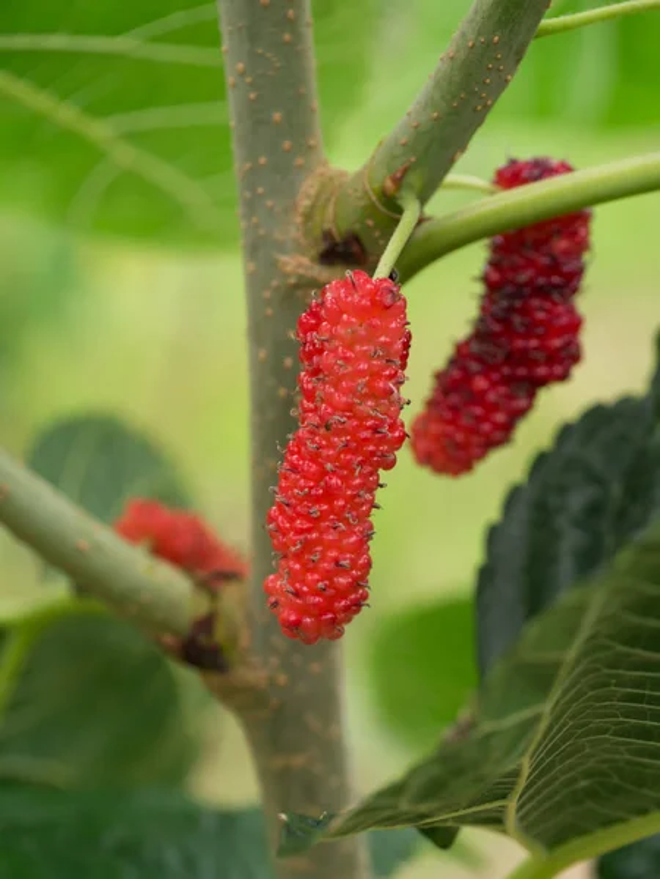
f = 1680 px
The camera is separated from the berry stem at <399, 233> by 150 mm.
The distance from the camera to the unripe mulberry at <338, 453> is 149 mm.
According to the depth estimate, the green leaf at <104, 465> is 314 mm from the camera.
